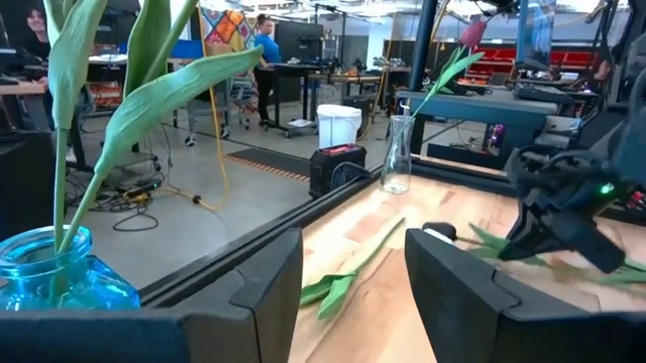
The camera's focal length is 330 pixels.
[request] How far back from the lens is the spot at <411, 334>? Answer in feet.
[reply] 1.0 feet
[request] The spot at <418, 86> or the spot at <184, 238>: which one is nearer the camera?
[reply] the spot at <418, 86>
[request] How far does the spot at <96, 216> lie from the point of view of this shot? Answer in feet.
[reply] 7.2 feet
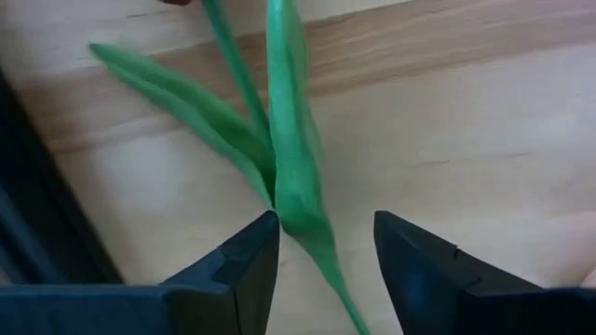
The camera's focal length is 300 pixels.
[request] How far back from the lens is the spot at <113, 127>? Answer in feet.
[reply] 0.3 feet
[request] The spot at <103, 19> or the spot at <544, 300>: which one is nearer the camera?
[reply] the spot at <544, 300>
[request] How far does the spot at <169, 138> lie from the point of view of this shot? Answer in feet.
[reply] 0.3 feet
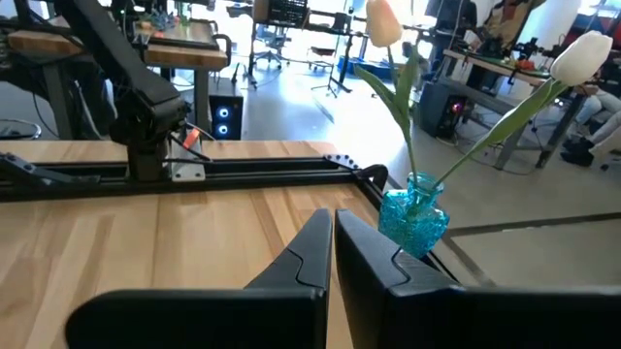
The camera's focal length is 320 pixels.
[request] How far back from the lens is the spot at <324, 162>? Answer in feet.
[reply] 2.1 feet
[request] The spot at <446, 15> or the spot at <175, 141>: which one is nearer the camera?
[reply] the spot at <175, 141>
[request] How far does the spot at <116, 194> lie from the point of view of this shot? Answer in feet.
[reply] 1.5 feet
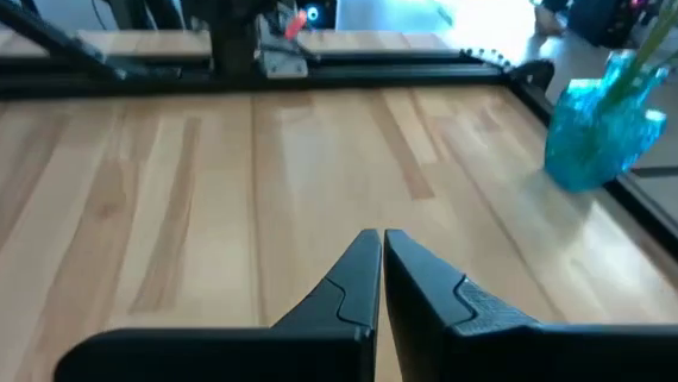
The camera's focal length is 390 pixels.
[request] How far back from the lens is the spot at <500, 182>? Answer in feet.
[reply] 1.3 feet
[request] The spot at <633, 105> or the spot at <225, 91>: which one is nearer the camera?
[reply] the spot at <633, 105>
[request] How far does the spot at <479, 268> lie from the point of view of this shot? Answer in feet.
[reply] 1.0 feet
